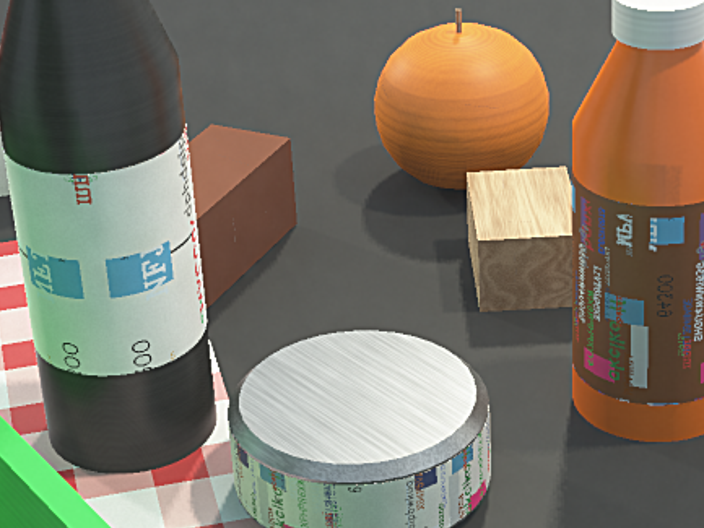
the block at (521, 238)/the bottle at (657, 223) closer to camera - the bottle
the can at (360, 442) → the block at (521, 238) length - 14.6 cm
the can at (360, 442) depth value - 59.3 cm
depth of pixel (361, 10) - 99.2 cm
